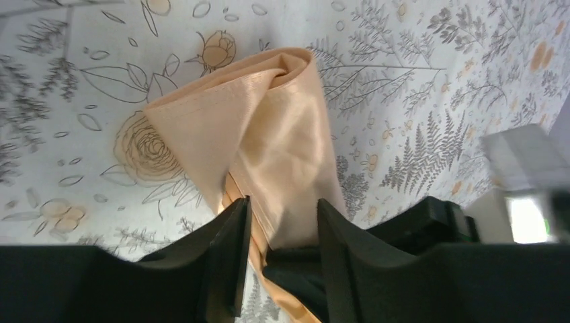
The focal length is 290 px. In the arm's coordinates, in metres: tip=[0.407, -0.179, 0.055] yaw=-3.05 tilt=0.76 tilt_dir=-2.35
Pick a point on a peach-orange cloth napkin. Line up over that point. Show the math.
Peach-orange cloth napkin: pixel (240, 124)
Going straight down, the gripper lands at: (255, 181)
Gap right in the picture ≈ -0.016 m
Gap up in the picture ≈ 0.041 m
Picture right, in the arm's axes = (cos(yaw), sin(yaw)) = (cos(-3.05), sin(-3.05)) = (-0.996, -0.091)
Picture up, in the arm's axes = (-sin(yaw), cos(yaw)) = (0.091, -0.996)
Move = gap right × picture right + gap up × picture up = -0.016 × (-0.996, -0.091) + 0.041 × (0.091, -0.996) = (0.020, -0.039) m
Target = tip + move = (0.407, -0.179) + (0.020, -0.039) = (0.427, -0.218) m
Length of the move = √(0.020² + (-0.039)²) = 0.044 m
Lined up before moving (within 0.02 m)? 0.044 ≥ 0.02, so no
